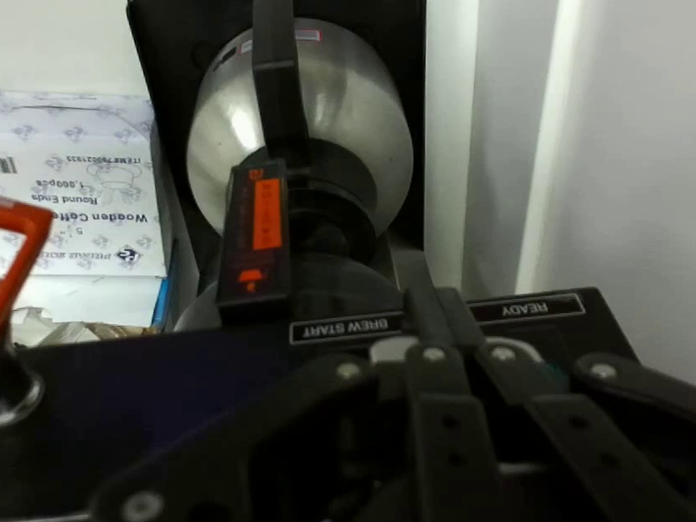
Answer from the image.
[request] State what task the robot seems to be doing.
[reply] It seems to be operating the brew controls on a coffee machine.
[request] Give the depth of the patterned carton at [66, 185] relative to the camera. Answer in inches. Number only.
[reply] 18.7
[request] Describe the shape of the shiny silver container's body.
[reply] It is rounded and bulging, narrowing toward its dark neck.
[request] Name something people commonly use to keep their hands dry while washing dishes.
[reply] rubber gloves
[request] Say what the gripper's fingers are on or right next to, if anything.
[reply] a black panel with labelled controls
